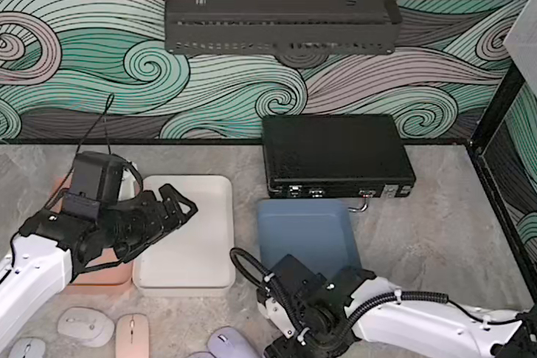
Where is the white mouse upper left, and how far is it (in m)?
(93, 327), 0.915 m
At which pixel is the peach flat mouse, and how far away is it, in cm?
(132, 330), 91.9 cm
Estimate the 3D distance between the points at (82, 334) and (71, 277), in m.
0.343
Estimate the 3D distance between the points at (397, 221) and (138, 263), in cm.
53.3
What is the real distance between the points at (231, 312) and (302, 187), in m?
0.299
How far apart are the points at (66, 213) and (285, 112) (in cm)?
70.4
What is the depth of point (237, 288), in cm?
97.9
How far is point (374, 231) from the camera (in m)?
1.080
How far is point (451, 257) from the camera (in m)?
1.038
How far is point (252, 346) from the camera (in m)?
0.891
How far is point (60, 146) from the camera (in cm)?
124.1
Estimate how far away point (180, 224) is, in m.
0.744
